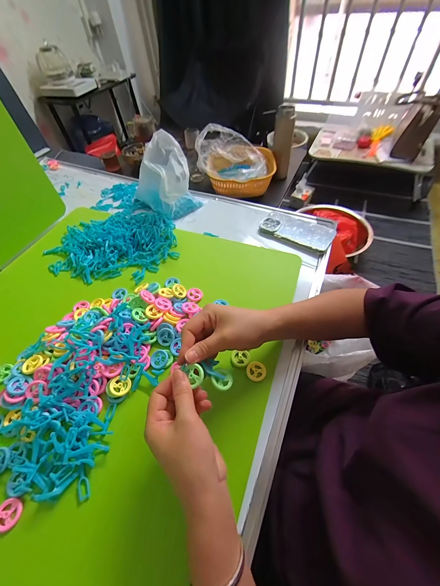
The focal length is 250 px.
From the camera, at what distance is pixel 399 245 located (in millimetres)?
1128

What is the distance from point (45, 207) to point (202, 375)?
1.986 feet

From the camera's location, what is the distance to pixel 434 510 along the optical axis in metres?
0.202

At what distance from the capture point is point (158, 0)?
53.63 inches

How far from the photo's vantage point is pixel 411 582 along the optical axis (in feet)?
0.621

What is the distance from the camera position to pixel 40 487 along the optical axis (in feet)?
0.976

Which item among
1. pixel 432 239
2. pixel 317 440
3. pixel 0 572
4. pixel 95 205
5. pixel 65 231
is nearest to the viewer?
pixel 0 572

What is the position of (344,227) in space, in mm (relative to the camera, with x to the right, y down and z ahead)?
(541, -287, 1074)

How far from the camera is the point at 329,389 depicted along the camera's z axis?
0.460 meters

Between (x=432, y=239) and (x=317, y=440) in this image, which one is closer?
(x=317, y=440)

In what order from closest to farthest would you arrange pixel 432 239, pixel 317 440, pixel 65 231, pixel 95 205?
pixel 317 440
pixel 65 231
pixel 95 205
pixel 432 239

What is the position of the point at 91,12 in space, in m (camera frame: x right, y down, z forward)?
(-0.630, -1.381, 1.214)

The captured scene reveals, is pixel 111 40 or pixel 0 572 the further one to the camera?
pixel 111 40

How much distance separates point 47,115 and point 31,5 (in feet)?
1.280

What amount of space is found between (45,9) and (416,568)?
6.465 feet

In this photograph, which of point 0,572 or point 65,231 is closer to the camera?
point 0,572

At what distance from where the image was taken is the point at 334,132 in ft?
4.278

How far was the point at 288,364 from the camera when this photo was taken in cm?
40.0

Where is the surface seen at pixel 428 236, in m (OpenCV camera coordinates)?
(0.955, -0.257, 1.130)

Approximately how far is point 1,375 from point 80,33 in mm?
1711

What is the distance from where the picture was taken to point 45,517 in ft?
0.938

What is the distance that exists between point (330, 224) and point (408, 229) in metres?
0.880

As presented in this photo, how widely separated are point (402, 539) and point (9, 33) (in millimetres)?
1876
